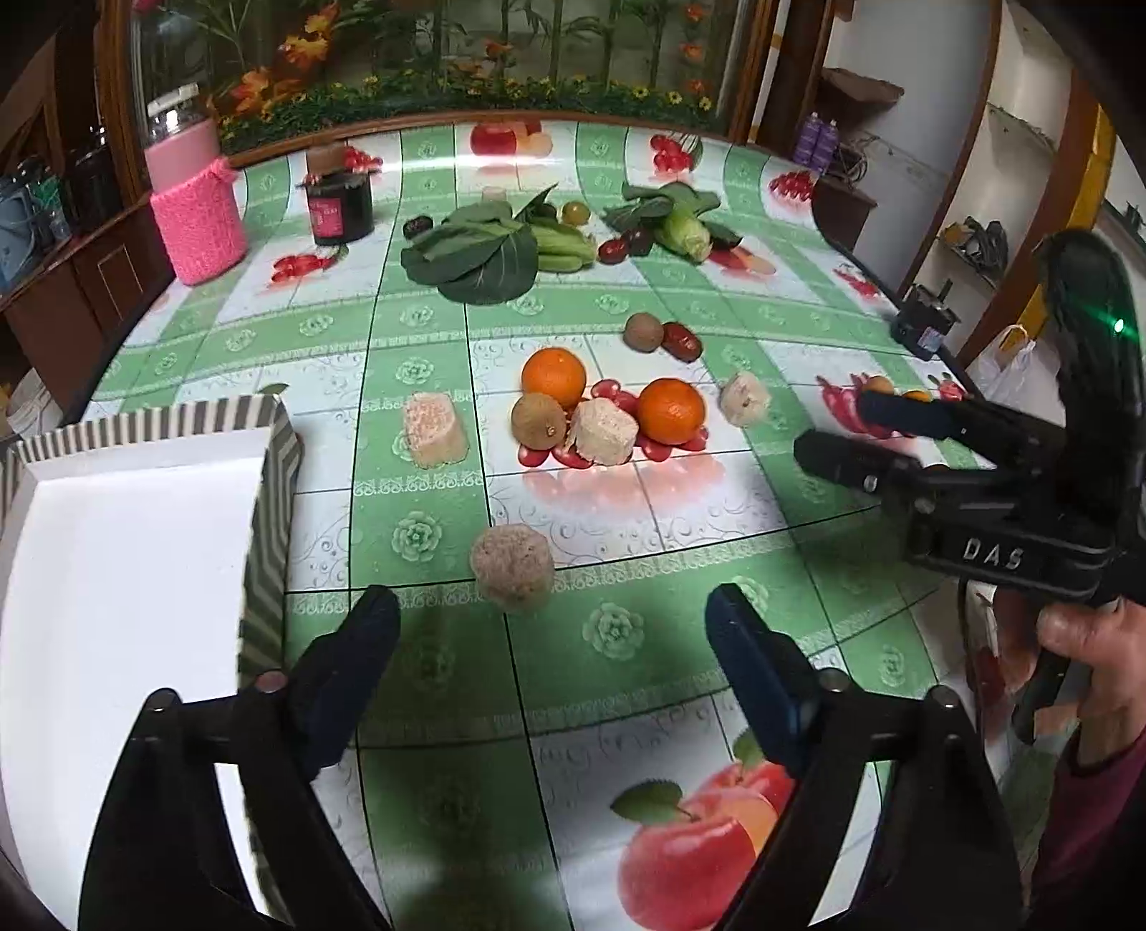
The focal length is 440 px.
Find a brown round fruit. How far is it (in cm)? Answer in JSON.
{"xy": [538, 418], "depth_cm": 18.7}
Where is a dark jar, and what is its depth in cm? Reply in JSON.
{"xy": [340, 205], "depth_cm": 28.3}
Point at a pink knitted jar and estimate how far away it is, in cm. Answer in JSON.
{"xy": [213, 211], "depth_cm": 23.8}
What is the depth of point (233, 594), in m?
0.139
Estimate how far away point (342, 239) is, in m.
0.307
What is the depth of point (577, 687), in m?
0.140
